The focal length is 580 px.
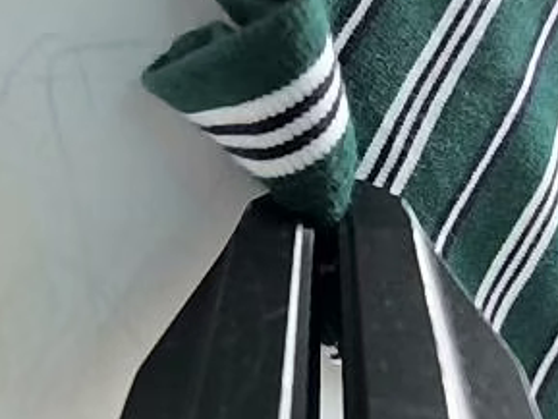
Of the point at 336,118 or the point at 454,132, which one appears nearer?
the point at 336,118

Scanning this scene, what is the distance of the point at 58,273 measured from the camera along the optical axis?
0.286 ft

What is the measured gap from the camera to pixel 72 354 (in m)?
0.090

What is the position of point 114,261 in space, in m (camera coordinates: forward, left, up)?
(0.089, 0.024, -0.007)

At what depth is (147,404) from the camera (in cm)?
6.4

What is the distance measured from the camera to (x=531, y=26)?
11.1 cm

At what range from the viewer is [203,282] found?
0.076m

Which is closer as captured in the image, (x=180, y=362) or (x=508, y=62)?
(x=180, y=362)

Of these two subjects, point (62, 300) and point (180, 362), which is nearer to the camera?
point (180, 362)

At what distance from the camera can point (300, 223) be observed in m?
0.081

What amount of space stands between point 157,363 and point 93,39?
0.146 ft

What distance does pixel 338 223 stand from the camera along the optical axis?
0.082m

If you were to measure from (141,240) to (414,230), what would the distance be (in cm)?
4.0

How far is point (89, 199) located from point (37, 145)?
0.033 feet

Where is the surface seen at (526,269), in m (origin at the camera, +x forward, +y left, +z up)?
(0.120, -0.052, -0.013)

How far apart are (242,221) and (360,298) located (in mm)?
23

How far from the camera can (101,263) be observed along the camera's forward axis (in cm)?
8.9

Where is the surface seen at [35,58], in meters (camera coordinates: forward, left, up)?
(0.081, 0.032, 0.020)

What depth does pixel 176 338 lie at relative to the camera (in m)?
0.070

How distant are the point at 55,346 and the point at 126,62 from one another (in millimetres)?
41

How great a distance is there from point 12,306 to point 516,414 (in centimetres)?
6.6
